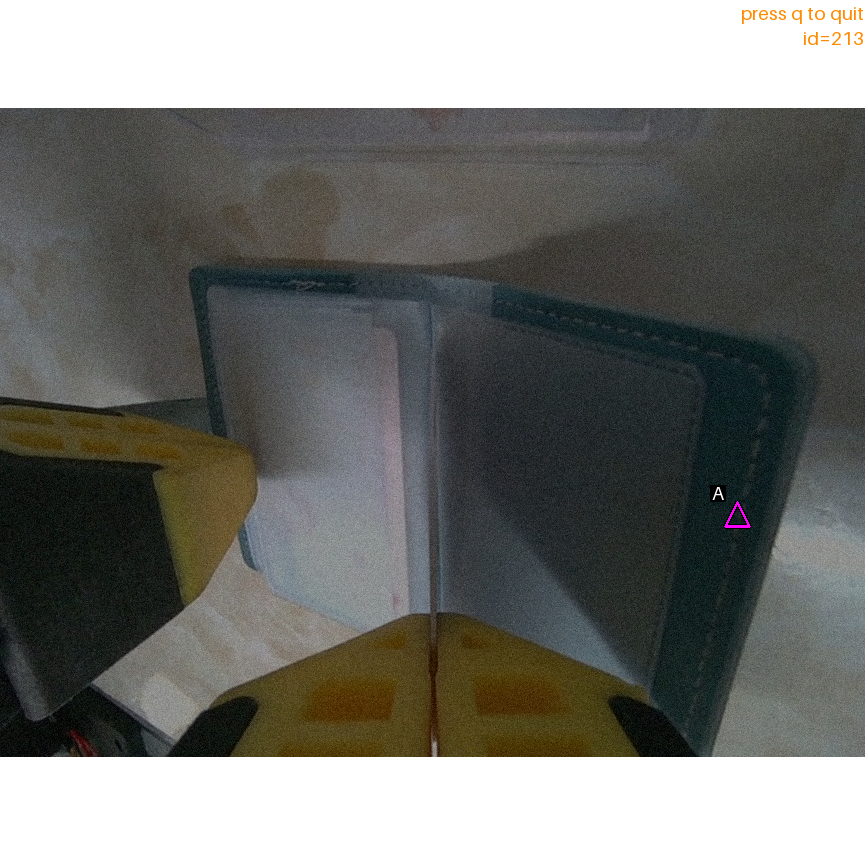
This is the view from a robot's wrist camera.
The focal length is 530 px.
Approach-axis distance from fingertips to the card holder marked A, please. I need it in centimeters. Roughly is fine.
1 cm
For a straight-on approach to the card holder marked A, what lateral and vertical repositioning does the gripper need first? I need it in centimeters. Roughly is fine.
Right by 5 cm / up by 2 cm
